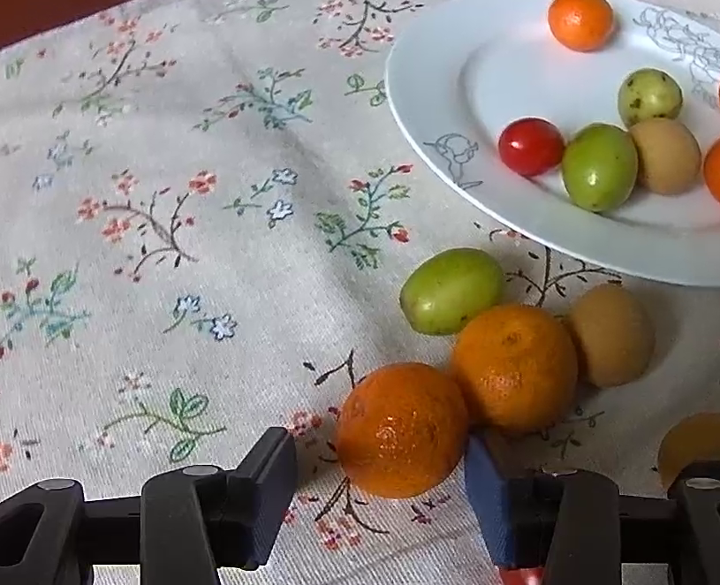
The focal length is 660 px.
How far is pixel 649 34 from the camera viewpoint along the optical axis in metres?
0.301

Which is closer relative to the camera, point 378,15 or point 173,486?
point 173,486

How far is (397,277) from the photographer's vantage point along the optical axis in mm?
212

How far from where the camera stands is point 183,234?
0.223 meters

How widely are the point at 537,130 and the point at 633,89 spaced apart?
0.168 ft

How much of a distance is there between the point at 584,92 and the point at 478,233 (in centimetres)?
10.3

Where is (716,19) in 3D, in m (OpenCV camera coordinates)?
(0.213, -0.164, 0.331)

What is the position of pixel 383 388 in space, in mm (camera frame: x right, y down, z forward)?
(6, 22, 153)

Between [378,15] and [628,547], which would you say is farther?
[378,15]

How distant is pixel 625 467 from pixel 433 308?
7.0cm

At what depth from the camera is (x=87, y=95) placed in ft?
0.919

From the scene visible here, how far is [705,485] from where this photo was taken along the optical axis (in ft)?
0.317

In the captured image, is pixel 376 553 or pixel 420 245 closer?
pixel 376 553

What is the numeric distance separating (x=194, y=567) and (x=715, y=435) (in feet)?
0.427

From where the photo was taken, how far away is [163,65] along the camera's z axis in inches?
11.55

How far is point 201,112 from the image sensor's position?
266 millimetres

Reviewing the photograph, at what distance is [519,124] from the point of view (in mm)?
220
